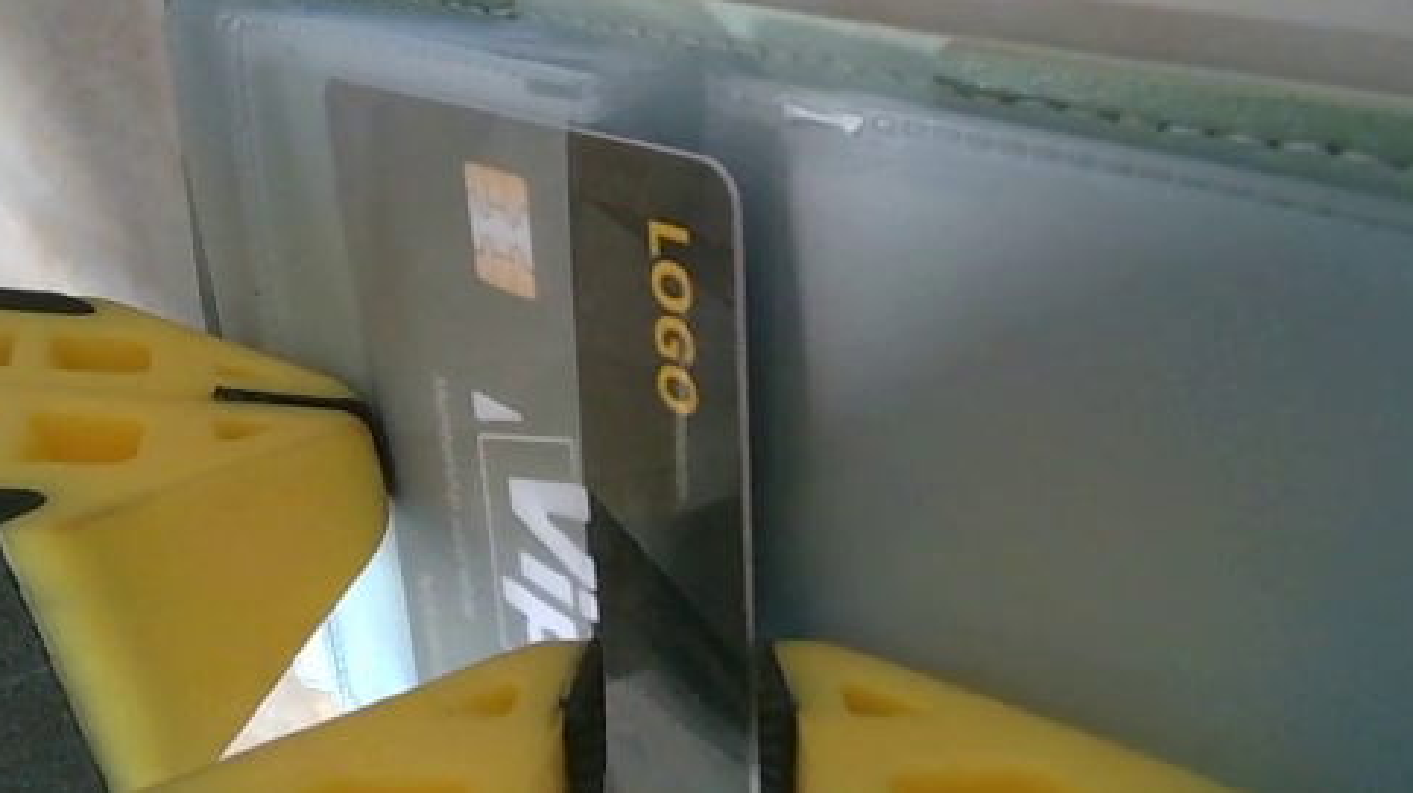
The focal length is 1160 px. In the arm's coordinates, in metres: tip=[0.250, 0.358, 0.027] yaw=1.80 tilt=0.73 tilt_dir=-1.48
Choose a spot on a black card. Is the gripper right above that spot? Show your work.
Black card: pixel (671, 323)
Spot straight below the gripper: (726, 662)
Offset right in the image ≈ -0.007 m
Offset up in the image ≈ 0.029 m
Image right, in the arm's axes = (cos(yaw), sin(yaw)) = (cos(1.80), sin(1.80)) = (-0.227, 0.974)
Image up, in the arm's axes = (-sin(yaw), cos(yaw)) = (-0.974, -0.227)
Move = offset right × image right + offset up × image up = -0.007 × (-0.227, 0.974) + 0.029 × (-0.974, -0.227) = (-0.027, -0.013) m
Goal = tip + move = (0.250, 0.358) + (-0.027, -0.013) = (0.223, 0.345) m
Length of the move = √((-0.027)² + (-0.013)²) = 0.030 m
Lined up (within 0.02 m)? 0.030 ≥ 0.02, so no
